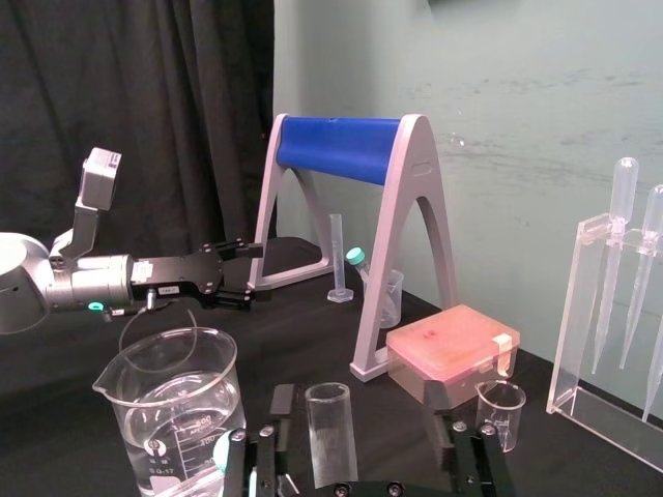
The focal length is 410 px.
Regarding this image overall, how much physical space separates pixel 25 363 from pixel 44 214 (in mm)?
785

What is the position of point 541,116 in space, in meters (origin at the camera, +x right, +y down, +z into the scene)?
(0.339, -0.229, 0.669)

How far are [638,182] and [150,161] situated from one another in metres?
1.120

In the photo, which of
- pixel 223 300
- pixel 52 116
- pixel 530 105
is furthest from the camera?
pixel 52 116

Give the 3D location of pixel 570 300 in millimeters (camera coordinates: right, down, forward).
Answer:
(201, 39, 346)

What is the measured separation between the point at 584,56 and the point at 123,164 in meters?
1.125

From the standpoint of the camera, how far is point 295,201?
148.7 cm

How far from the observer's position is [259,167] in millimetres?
1009

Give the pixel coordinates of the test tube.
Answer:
[332, 440]

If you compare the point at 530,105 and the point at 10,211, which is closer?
the point at 530,105

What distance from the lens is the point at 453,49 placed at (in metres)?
0.779

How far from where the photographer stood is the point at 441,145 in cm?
86.3

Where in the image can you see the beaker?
(171, 405)

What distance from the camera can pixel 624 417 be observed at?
0.371 metres

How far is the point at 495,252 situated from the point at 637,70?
1.227ft

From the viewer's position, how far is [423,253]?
38.31 inches

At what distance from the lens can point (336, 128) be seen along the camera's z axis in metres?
0.499

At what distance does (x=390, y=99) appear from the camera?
96.3 centimetres

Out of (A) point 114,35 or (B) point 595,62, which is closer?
(B) point 595,62
